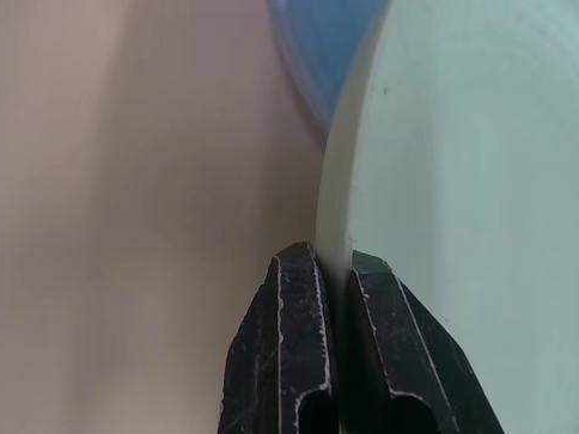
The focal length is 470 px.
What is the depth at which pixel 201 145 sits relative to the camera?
141mm

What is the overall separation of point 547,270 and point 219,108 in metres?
0.119

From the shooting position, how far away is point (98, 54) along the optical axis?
0.135 metres

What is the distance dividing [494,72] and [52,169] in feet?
0.432

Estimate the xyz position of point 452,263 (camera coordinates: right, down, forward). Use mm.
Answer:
(44, 13, 129)

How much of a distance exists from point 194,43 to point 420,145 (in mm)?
78

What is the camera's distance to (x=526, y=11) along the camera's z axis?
0.496ft

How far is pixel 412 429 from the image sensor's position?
0.202 ft

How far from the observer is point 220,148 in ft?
0.470

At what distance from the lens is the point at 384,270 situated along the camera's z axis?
3.14 inches

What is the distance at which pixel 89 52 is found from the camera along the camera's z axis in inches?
5.26

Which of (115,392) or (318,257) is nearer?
(318,257)

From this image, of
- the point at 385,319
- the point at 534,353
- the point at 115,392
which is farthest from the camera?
the point at 534,353

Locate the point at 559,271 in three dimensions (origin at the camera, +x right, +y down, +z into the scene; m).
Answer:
(0.092, 0.019, 0.161)

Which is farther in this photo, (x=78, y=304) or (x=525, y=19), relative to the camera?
(x=525, y=19)

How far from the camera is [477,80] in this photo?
0.463 ft

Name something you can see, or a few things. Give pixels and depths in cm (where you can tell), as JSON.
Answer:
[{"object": "green plate", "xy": [506, 197], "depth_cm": 14.6}, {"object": "blue plate", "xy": [315, 6]}]
